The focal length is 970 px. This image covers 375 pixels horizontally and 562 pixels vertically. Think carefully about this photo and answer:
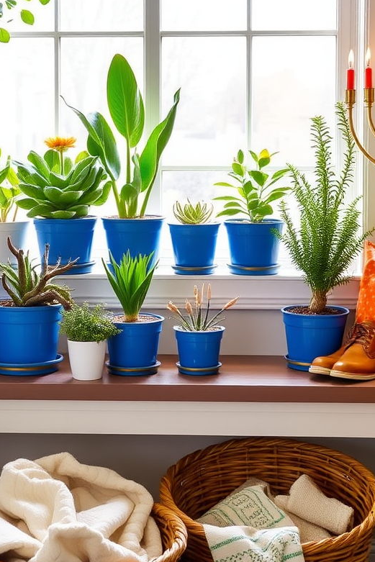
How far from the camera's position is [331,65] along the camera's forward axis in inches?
114

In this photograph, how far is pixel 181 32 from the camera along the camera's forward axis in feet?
9.49

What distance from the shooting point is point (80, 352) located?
98.8 inches

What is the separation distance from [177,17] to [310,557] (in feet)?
5.18

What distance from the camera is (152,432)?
2533mm

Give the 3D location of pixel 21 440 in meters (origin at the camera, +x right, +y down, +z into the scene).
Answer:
(-0.49, 0.47, 2.90)

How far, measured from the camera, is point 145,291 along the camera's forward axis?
260 centimetres

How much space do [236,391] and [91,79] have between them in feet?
3.53

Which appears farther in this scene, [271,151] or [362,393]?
[271,151]

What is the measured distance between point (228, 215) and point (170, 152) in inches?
10.6

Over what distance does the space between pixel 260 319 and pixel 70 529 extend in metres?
1.03

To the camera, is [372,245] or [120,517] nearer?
[120,517]

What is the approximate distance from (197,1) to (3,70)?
0.63 m

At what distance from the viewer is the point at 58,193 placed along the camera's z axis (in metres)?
2.71

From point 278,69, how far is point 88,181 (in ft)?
2.24

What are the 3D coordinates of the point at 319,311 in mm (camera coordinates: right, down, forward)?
(360, 83, 2678)

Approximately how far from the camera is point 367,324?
8.57 feet

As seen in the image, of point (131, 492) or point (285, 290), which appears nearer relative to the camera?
point (131, 492)

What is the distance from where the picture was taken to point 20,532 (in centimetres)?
220

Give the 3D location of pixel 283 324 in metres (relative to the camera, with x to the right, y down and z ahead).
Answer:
(0.28, 0.12, 2.87)

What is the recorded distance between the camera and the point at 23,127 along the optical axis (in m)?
2.95
